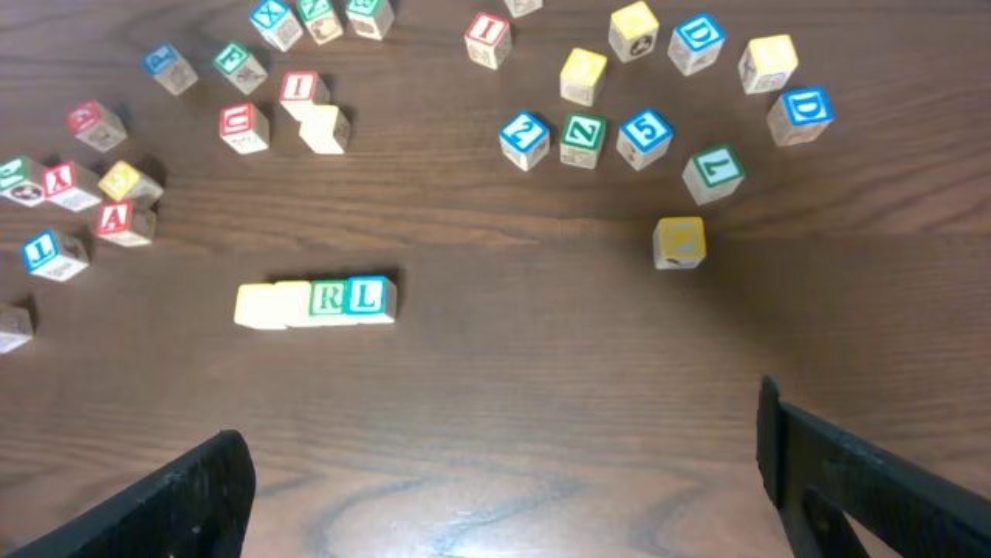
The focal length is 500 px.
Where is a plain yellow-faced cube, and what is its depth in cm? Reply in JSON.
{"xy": [259, 312], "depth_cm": 39.0}
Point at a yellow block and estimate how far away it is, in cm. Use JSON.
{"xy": [635, 25], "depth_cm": 41.8}
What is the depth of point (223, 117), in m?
0.446
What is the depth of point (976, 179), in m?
0.377
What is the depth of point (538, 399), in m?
0.374
